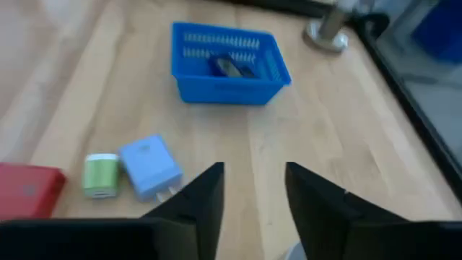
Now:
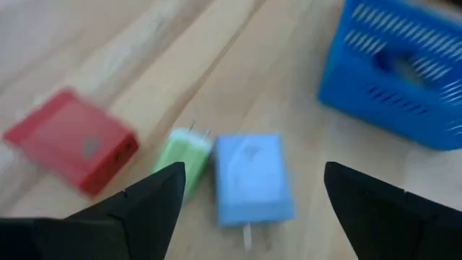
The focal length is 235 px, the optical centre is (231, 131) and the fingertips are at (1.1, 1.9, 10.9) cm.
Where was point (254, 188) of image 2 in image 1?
[152, 167]
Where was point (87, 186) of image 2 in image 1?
[40, 214]
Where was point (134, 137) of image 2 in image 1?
[59, 172]
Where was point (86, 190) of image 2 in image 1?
[40, 217]
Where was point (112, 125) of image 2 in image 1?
[37, 169]
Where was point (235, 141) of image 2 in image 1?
[131, 147]
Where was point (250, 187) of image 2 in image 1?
[149, 168]
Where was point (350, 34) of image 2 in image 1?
[184, 51]
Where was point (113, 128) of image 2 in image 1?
[41, 171]
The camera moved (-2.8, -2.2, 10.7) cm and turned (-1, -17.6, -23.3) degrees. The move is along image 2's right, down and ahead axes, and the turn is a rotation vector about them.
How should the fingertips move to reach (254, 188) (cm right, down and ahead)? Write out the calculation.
In image 1: (152, 167)
Lens distortion: small
With the camera's turn undone = (152, 167) rotated by (1, 17.6, 23.3) degrees = (219, 143)
Shift in y = 143 - 188 = -45 px
Pixels from centre = 143 - 131 = 12 px
Depth = (focal length × move down - pixels from centre × move ahead) / shift = (235 × (-2.2) - 12 × 10.7) / (-45) = (-517 - 128.4) / (-45) = -645.4 / (-45) = 14.3 cm
Right of the camera = (x - centre x) × depth / focal length = (254 - 231) × 14.3 / 235 = 1.4 cm
Down from the camera = (y - centre y) × depth / focal length = (188 - 131) × 14.3 / 235 = 3.5 cm
Offset = (right, down, depth) - fingertips = (1.4, 3.5, 14.3) - (1.1, 1.9, 10.9) = (0.3, 1.6, 3.4) cm
Between the fingers? no
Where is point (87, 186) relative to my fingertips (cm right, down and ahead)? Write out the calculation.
In image 1: (40, 214)
Lens distortion: small
With the camera's turn undone = (40, 214) rotated by (1, 17.6, 23.3) degrees = (125, 141)
Shift in y = 141 - 186 = -45 px
Pixels from centre = 141 - 131 = 10 px
Depth = (focal length × move down - pixels from centre × move ahead) / shift = (235 × (-2.2) - 10 × 10.7) / (-45) = (-517 - 107) / (-45) = -624 / (-45) = 13.9 cm
Right of the camera = (x - centre x) × depth / focal length = (87 - 231) × 13.9 / 235 = -8.5 cm
Down from the camera = (y - centre y) × depth / focal length = (186 - 131) × 13.9 / 235 = 3.3 cm
Offset = (right, down, depth) - fingertips = (-8.5, 3.3, 13.9) - (1.1, 1.9, 10.9) = (-9.6, 1.4, 3.0) cm
Between the fingers? no
